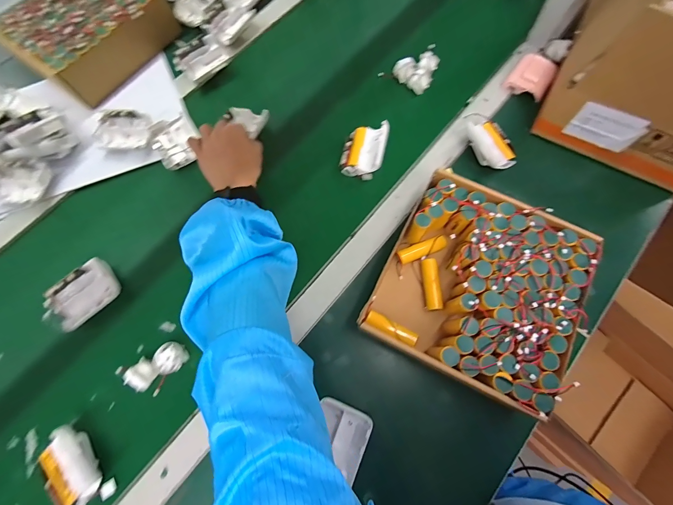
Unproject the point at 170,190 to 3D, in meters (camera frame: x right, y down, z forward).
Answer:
(-0.285, -0.106, 0.534)

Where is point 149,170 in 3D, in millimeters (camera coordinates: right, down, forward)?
(-315, -138, 524)

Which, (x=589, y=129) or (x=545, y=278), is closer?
(x=545, y=278)

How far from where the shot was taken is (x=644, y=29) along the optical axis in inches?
18.35

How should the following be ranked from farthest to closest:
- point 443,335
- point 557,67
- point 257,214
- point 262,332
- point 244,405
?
1. point 557,67
2. point 443,335
3. point 257,214
4. point 262,332
5. point 244,405

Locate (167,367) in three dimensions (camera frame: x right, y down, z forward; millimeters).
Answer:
(-217, 147, 400)

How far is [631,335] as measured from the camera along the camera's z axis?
0.63 meters

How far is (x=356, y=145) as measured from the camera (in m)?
0.50

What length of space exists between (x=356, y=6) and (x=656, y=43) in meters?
0.60

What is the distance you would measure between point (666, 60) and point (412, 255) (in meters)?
0.47

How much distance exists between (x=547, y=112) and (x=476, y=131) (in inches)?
4.78

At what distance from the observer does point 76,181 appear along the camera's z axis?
0.51 m

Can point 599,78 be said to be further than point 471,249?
Yes

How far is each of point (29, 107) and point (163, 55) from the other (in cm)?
24.3

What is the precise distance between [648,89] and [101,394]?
3.119 ft

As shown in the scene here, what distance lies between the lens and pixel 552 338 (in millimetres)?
360

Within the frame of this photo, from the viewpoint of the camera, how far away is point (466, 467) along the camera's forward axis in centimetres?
40.3

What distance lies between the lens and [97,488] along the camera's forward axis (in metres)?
0.37

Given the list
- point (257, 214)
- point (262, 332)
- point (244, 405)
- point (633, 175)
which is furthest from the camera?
point (633, 175)

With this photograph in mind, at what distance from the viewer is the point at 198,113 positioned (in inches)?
23.39

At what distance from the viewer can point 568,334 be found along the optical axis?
36.2 cm

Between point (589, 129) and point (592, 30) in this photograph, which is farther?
point (592, 30)

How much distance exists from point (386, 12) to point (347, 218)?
2.670 feet
